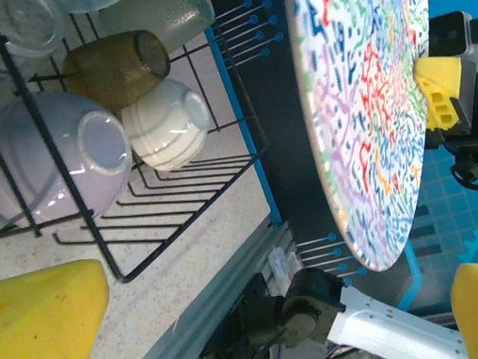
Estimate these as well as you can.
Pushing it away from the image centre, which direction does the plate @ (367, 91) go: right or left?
right
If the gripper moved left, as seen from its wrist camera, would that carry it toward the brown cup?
yes
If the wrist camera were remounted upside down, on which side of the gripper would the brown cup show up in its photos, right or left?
right
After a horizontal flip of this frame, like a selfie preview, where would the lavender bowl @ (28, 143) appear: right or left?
right
